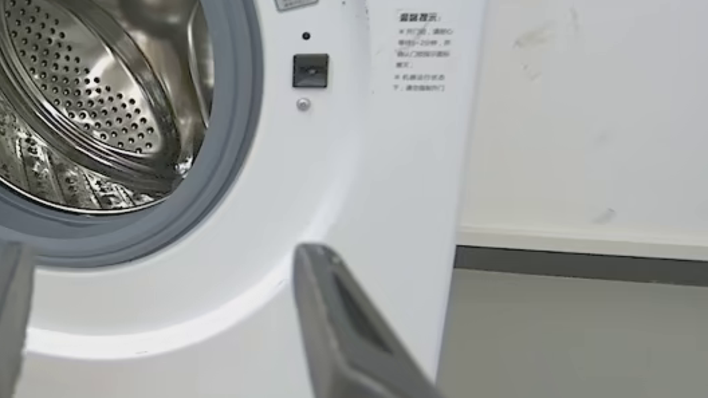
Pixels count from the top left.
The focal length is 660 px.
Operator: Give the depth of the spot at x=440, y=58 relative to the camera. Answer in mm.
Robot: It's roughly 423 mm from the lens.
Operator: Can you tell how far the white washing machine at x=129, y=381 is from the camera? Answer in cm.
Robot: 54 cm from the camera.
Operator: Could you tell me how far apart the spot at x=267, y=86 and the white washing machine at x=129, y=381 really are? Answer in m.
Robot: About 0.28 m apart.
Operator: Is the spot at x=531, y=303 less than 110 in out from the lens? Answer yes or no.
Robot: Yes.
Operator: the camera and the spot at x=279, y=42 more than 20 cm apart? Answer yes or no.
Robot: Yes.
